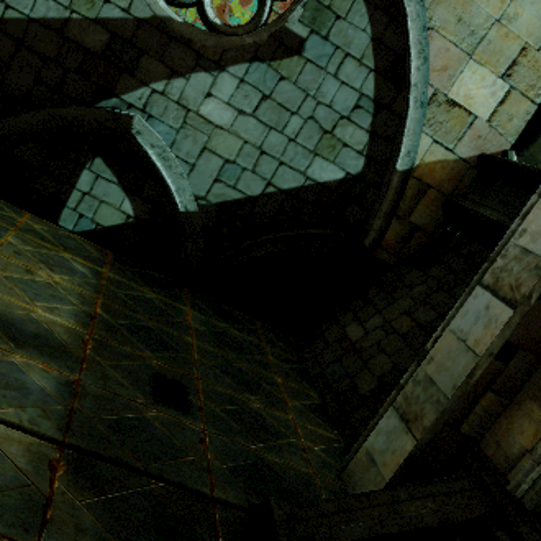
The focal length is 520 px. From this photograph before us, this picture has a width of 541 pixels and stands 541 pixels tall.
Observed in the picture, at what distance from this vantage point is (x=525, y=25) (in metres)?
8.57

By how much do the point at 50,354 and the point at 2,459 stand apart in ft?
4.93

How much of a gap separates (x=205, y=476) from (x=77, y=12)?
644 cm

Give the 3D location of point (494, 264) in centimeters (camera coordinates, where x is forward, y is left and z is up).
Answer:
(579, -233, 9)

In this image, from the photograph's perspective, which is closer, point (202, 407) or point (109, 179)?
point (202, 407)

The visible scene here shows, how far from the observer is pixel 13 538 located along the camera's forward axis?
3374 millimetres

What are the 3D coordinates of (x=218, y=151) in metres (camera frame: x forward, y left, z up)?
(8.36, 0.87, 1.96)

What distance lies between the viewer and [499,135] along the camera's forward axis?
30.2 ft

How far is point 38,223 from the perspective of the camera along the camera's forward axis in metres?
7.80

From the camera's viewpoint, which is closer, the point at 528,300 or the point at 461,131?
the point at 528,300

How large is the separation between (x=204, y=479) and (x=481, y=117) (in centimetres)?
735

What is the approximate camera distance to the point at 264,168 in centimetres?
862

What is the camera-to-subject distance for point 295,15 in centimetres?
782

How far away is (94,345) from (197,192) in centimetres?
355

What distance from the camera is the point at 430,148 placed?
29.6 ft

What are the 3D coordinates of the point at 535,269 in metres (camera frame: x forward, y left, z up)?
(5.30, -2.51, 0.04)

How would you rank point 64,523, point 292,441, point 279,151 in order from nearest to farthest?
point 64,523
point 292,441
point 279,151

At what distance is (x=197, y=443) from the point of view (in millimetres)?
5371

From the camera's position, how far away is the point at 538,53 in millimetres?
8796

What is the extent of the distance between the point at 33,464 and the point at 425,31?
26.2 ft

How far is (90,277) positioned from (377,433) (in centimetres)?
422

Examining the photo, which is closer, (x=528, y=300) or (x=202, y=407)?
(x=528, y=300)

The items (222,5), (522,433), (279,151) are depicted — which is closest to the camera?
(522,433)
